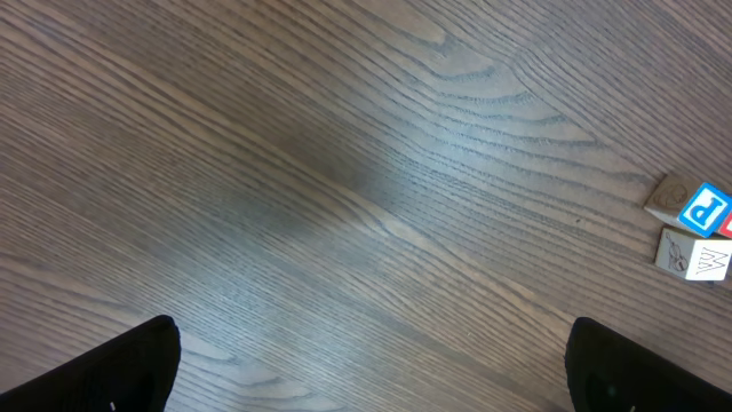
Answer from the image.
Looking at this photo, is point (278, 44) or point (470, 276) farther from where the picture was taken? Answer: point (470, 276)
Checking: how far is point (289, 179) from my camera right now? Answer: 26 centimeters
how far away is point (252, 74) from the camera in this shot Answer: 24 centimeters
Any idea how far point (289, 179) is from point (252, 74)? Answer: 7 centimeters
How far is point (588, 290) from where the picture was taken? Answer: 29 centimeters
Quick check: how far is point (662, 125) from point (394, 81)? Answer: 20 centimeters
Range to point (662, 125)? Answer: 26 centimeters
